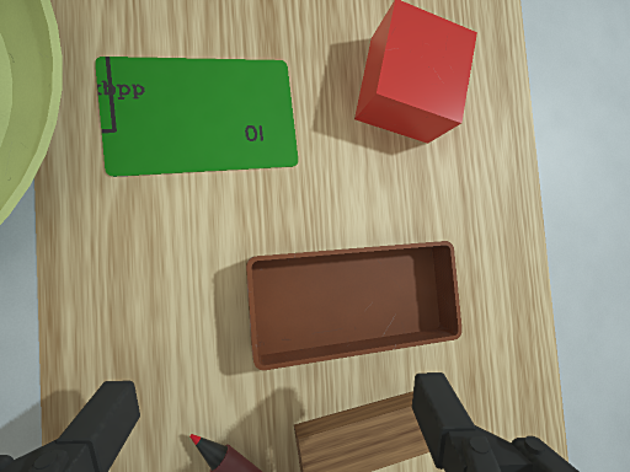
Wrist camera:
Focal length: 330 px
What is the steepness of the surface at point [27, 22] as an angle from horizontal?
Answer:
About 38°
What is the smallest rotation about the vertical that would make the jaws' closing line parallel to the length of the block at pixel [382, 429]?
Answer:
About 8°
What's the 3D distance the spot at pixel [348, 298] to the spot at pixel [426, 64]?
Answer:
About 5 inches
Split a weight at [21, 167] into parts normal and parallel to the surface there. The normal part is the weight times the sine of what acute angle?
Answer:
About 47°
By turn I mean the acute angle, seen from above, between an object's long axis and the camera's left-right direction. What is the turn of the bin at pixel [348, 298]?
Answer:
About 5°
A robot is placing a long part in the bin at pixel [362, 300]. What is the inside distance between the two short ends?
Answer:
About 4 inches
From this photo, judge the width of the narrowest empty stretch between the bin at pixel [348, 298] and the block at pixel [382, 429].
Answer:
About 1 inch
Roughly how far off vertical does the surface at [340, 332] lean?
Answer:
About 90°
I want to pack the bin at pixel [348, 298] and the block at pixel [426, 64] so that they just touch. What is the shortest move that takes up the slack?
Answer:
About 2 inches
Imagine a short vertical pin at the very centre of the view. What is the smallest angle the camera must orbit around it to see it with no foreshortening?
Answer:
About 76°
